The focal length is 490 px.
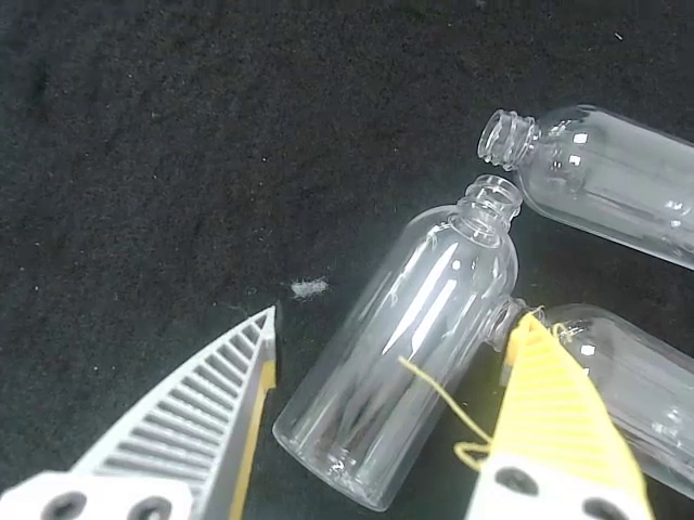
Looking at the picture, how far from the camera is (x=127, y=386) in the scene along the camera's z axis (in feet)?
0.55

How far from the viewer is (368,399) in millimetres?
149

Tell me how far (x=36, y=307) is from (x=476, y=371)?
0.16m

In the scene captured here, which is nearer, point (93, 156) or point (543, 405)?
point (543, 405)

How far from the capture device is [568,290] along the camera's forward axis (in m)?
0.19

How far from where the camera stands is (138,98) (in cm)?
18.5

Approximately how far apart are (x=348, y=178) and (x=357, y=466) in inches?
3.95

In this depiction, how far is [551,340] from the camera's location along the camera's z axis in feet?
0.40

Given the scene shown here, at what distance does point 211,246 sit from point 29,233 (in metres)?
0.06

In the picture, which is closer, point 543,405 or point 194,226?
point 543,405

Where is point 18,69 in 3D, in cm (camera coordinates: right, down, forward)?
(-11.6, -6.8, 18.2)

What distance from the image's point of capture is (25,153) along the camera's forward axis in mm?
177

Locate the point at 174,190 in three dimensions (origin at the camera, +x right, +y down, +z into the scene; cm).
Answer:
(-5.8, -2.3, 18.0)

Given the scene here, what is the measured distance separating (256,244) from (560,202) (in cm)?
10.3

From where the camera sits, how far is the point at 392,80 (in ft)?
0.65

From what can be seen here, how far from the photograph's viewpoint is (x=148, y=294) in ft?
0.57

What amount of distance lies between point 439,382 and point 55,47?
18.2cm

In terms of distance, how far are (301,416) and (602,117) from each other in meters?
0.13

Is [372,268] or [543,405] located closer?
[543,405]

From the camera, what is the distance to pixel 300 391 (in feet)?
0.55

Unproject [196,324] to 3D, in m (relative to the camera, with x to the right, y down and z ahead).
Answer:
(-0.048, 0.025, 0.173)
